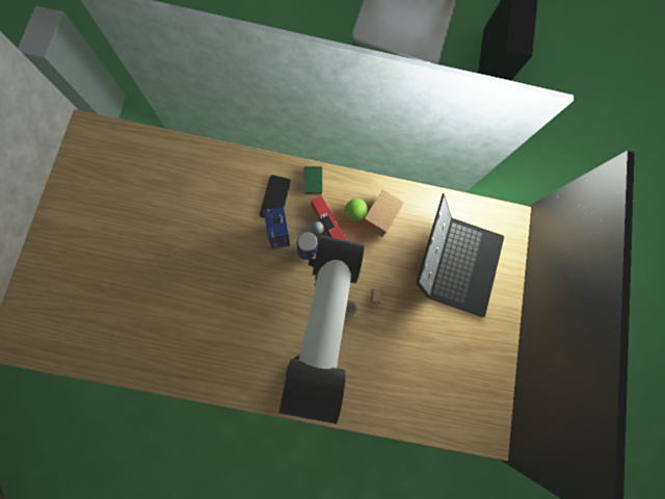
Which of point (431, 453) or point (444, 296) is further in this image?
point (431, 453)

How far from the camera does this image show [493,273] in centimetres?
138.6

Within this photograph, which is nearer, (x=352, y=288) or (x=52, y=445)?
(x=352, y=288)

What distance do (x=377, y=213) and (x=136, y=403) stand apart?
151.1 centimetres

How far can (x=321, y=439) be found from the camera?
195.2 centimetres

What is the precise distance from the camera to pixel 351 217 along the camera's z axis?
1.347m

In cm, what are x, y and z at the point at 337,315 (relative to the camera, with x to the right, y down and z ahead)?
(1.0, 13.4, 81.2)

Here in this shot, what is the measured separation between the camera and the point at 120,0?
4.337 feet

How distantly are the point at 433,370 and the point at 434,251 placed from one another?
0.394 meters

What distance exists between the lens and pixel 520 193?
230.2 cm

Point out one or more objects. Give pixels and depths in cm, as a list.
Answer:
- box (382, 213): 133.3 cm
- laptop (459, 262): 138.4 cm
- sponge (313, 181): 138.7 cm

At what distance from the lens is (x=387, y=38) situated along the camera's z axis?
1909 mm

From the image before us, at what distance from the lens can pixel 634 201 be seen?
2349mm

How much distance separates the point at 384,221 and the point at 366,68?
557mm

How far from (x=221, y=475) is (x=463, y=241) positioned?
154.9cm

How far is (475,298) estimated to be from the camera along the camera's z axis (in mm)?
1363

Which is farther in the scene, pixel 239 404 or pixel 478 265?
pixel 478 265

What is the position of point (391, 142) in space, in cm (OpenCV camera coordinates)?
(27.7, -50.2, 188.3)
